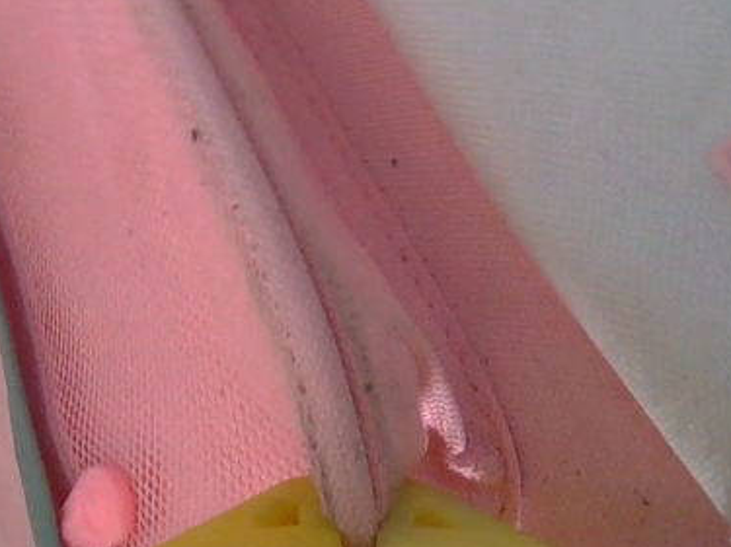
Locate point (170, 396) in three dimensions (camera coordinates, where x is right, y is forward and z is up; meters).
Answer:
(-0.028, 0.111, -0.018)

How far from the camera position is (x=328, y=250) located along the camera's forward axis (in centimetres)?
9.0

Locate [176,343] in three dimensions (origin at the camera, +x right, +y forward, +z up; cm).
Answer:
(-2.7, 10.9, -1.0)

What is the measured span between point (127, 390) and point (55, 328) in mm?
23

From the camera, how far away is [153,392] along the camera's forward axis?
4.50 inches

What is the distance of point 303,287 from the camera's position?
85mm

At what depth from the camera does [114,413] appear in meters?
0.121

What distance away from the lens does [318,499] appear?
0.085 meters

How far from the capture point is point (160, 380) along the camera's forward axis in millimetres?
113

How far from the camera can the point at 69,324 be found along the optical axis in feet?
0.421

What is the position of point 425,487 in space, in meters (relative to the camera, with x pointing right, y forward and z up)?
(0.007, 0.089, -0.025)

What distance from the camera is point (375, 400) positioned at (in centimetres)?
8.4

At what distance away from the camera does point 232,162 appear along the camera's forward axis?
9.1 centimetres
